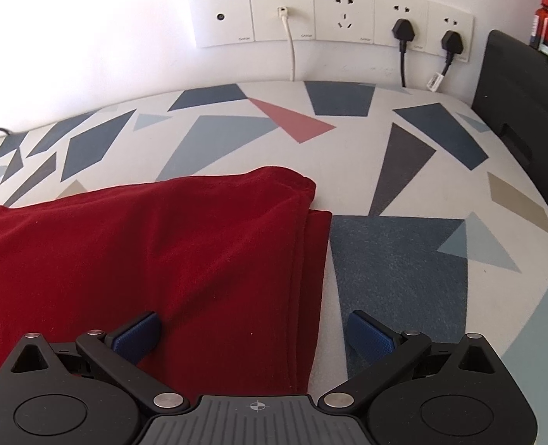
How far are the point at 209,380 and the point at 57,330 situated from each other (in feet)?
0.299

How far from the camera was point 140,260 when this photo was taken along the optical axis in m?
0.138

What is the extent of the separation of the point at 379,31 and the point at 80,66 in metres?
0.479

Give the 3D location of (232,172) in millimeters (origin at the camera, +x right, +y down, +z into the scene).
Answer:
(-34, -42, 235)

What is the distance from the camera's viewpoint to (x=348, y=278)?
162 mm

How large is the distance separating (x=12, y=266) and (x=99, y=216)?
3.16 inches

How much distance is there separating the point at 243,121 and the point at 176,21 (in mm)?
208

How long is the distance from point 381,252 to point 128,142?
11.79 inches

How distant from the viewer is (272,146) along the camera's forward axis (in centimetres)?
26.0

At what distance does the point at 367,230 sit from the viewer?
18.6 centimetres

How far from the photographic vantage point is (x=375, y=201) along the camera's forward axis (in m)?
0.204

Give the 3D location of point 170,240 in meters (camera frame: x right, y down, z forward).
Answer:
(-0.055, 0.009, 0.145)

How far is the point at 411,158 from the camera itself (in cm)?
24.0

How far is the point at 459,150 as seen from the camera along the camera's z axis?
0.252m

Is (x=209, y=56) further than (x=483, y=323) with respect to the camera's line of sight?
Yes

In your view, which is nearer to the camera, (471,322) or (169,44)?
(471,322)

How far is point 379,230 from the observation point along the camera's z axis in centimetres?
18.6

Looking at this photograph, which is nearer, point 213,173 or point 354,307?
point 354,307

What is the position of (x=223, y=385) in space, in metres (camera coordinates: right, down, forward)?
(-0.020, 0.066, 0.099)

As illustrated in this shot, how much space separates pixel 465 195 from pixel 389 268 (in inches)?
4.61

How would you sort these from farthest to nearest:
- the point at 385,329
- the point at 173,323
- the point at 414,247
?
the point at 414,247
the point at 173,323
the point at 385,329

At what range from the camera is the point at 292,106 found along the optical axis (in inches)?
12.44

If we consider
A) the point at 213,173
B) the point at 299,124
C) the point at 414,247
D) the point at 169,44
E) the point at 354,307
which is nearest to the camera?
the point at 354,307
